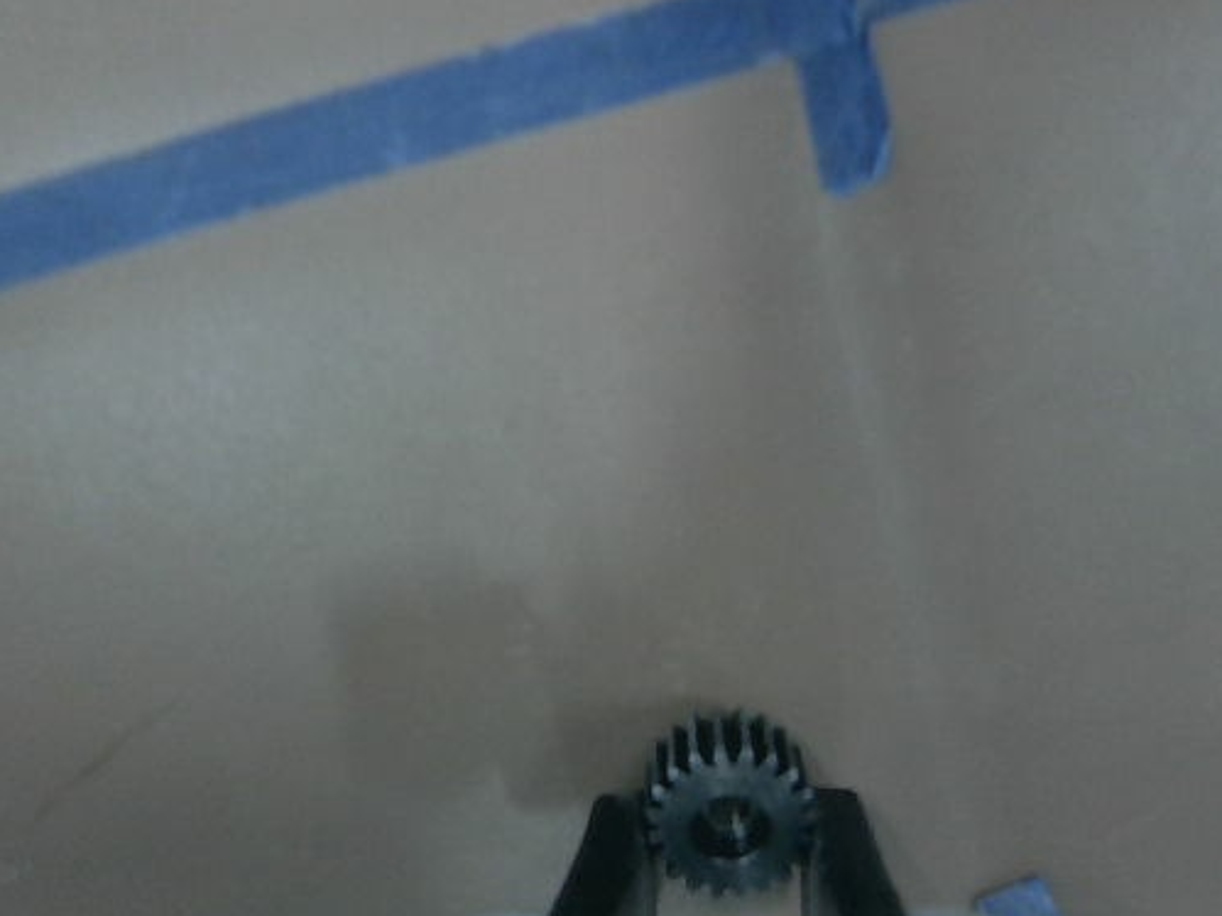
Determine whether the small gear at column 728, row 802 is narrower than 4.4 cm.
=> yep
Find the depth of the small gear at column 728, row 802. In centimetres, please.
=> 14.9 cm from the camera.
